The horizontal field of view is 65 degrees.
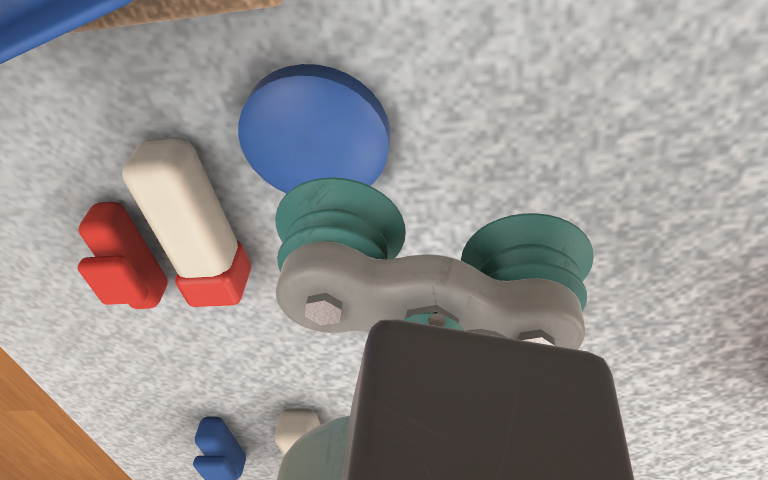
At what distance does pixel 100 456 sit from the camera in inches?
101.18

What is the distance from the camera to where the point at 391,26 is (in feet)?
0.653

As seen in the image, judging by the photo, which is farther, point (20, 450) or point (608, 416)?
point (20, 450)

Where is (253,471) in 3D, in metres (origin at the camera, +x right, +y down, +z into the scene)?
(-0.095, 0.169, 0.445)

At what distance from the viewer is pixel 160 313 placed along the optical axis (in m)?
0.320

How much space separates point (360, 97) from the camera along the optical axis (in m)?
0.209

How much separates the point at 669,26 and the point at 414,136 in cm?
9.1

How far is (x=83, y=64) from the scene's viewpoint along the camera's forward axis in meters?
0.219

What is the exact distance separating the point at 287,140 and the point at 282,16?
4.2 centimetres

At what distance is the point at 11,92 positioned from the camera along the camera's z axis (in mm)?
230

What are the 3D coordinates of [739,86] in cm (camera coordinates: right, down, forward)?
(11.9, -5.1, 20.3)

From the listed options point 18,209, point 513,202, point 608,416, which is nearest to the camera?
point 608,416

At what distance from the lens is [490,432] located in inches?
2.65

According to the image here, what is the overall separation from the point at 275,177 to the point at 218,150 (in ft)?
0.091

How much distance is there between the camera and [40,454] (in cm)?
260.8

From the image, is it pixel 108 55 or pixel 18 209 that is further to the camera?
pixel 18 209

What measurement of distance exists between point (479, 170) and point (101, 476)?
3.001 meters

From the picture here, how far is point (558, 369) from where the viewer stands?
0.075m

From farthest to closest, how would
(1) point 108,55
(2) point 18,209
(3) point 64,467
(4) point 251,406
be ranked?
(3) point 64,467
(4) point 251,406
(2) point 18,209
(1) point 108,55

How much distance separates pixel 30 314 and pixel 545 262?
0.300 m

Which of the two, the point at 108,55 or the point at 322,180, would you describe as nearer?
the point at 322,180

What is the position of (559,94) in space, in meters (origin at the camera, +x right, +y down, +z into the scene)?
(0.061, -0.051, 0.211)

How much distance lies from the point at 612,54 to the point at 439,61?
56 mm
